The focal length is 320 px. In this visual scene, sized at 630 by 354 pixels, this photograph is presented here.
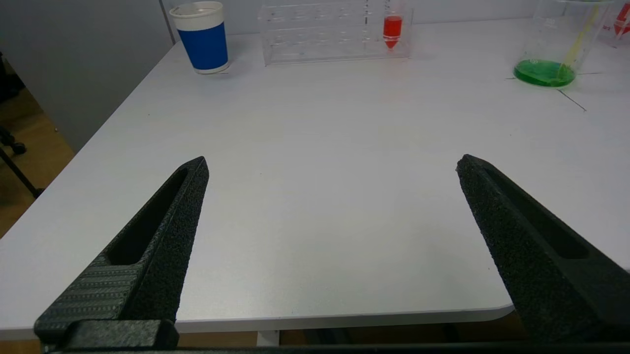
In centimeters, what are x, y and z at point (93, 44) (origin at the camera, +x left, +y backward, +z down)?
(51.3, -73.7, -30.6)

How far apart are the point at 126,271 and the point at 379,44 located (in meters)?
0.529

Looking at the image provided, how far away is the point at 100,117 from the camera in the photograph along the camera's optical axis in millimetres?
895

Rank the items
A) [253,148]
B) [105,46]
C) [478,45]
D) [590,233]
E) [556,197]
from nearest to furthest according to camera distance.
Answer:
[590,233] → [556,197] → [253,148] → [478,45] → [105,46]

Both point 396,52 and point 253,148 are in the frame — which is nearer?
point 253,148

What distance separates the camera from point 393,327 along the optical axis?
224 mm

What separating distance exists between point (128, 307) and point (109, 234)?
250 mm

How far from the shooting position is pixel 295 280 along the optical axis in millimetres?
229

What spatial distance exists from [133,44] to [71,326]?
0.822 metres

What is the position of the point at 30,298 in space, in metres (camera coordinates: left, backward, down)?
(0.207, -0.232, 0.091)

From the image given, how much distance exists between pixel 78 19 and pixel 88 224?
64.9 centimetres

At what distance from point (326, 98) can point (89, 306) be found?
391mm

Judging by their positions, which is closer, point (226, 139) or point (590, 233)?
point (590, 233)

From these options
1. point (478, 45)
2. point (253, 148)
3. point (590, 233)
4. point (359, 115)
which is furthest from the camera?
point (478, 45)

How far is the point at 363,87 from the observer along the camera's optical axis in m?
0.445

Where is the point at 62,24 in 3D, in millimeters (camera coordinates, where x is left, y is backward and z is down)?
(565, -712, -340)

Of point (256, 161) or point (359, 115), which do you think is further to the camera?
point (359, 115)

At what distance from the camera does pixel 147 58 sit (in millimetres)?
743

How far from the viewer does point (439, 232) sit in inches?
9.92

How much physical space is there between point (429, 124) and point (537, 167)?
11.6cm

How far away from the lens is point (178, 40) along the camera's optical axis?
69.2cm

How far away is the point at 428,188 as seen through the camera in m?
0.289

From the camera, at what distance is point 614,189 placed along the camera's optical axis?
0.903 feet
